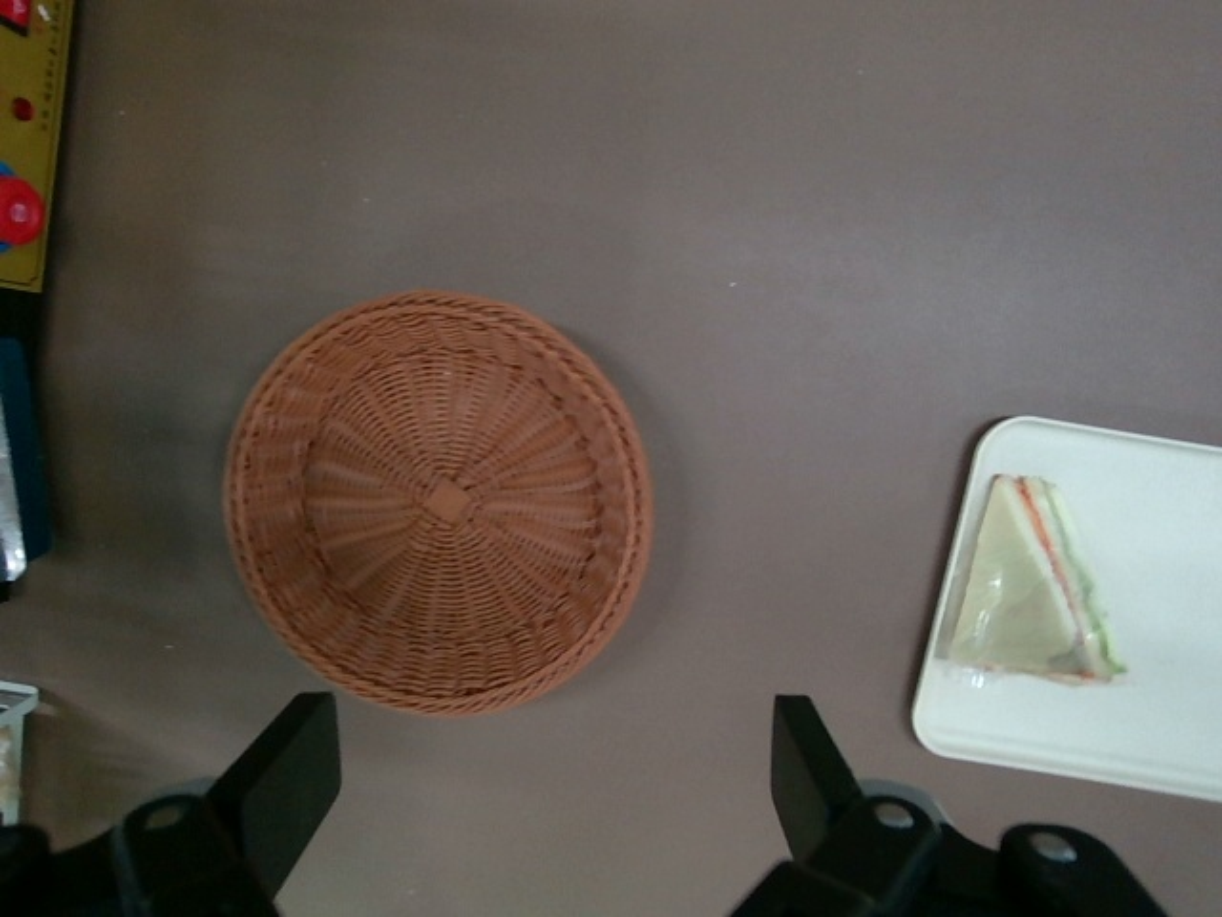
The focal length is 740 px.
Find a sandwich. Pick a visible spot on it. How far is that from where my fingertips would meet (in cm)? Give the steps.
Where the fingertips would meet: pixel (561, 705), depth ≈ 16.3 cm
Sandwich: pixel (1030, 606), depth ≈ 54.6 cm
Ahead = object depth - fingertip depth = 54.6 - 16.3 = 38.3 cm
Right of the fingertips ≈ 31.9 cm
Down from the fingertips ≈ 5.0 cm
Straight-line distance = sqrt(ahead^2 + right^2 + down^2) = sqrt(38.3^2 + 31.9^2 + 5.0^2) = 50.1 cm
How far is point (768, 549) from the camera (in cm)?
55.1
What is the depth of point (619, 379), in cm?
53.6
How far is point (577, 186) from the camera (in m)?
0.519
